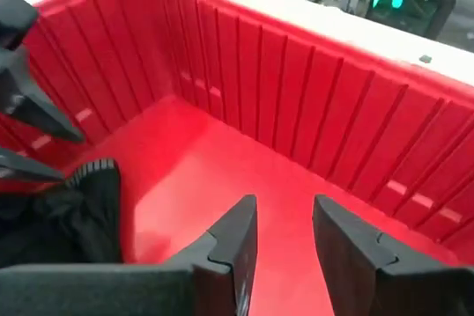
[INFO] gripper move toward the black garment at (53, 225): 24.6 cm left, 13.0 cm down, 18.2 cm forward.
